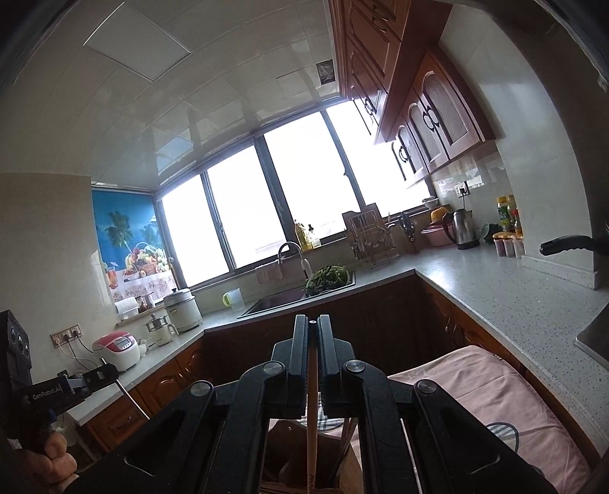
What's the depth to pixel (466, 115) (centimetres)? The camera is 55.7 centimetres from pixel (466, 115).
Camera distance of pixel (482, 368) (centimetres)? Depth: 35.8 centimetres.
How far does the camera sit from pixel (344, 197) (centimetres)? Roughly 194.2 centimetres from the viewpoint.
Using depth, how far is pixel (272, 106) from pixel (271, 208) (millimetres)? It's about 931 millimetres.
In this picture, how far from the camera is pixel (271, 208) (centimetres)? About 207.4 centimetres.
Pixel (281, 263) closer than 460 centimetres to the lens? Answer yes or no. yes
